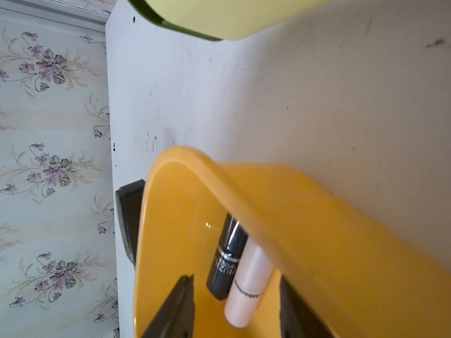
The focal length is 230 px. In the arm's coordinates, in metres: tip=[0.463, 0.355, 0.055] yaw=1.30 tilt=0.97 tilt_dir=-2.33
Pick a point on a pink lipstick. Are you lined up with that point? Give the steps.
Pink lipstick: pixel (248, 284)
Going straight down, the gripper lands at: (301, 256)
Gap right in the picture ≈ -0.022 m
Gap up in the picture ≈ -0.019 m
Picture right, in the arm's axes = (cos(yaw), sin(yaw)) = (cos(1.30), sin(1.30)) = (0.267, 0.964)
Picture up, in the arm's axes = (-sin(yaw), cos(yaw)) = (-0.964, 0.267)
Move = gap right × picture right + gap up × picture up = -0.022 × (0.267, 0.964) + (-0.019) × (-0.964, 0.267) = (0.012, -0.026) m
Target = tip + move = (0.463, 0.355) + (0.012, -0.026) = (0.475, 0.329) m
Length of the move = √(0.012² + (-0.026)²) = 0.029 m
Lined up (within 0.02 m)? 0.029 ≥ 0.02, so no
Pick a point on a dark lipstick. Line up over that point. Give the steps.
Dark lipstick: pixel (226, 258)
Going straight down, the gripper lands at: (301, 256)
Gap right in the picture ≈ -0.039 m
Gap up in the picture ≈ -0.011 m
Picture right, in the arm's axes = (cos(yaw), sin(yaw)) = (cos(1.30), sin(1.30)) = (0.267, 0.964)
Picture up, in the arm's axes = (-sin(yaw), cos(yaw)) = (-0.964, 0.267)
Move = gap right × picture right + gap up × picture up = -0.039 × (0.267, 0.964) + (-0.011) × (-0.964, 0.267) = (0.000, -0.041) m
Target = tip + move = (0.463, 0.355) + (0.000, -0.041) = (0.463, 0.314) m
Length of the move = √(0.000² + (-0.041)²) = 0.041 m
Already lined up (within 0.02 m)? 0.041 ≥ 0.02, so no
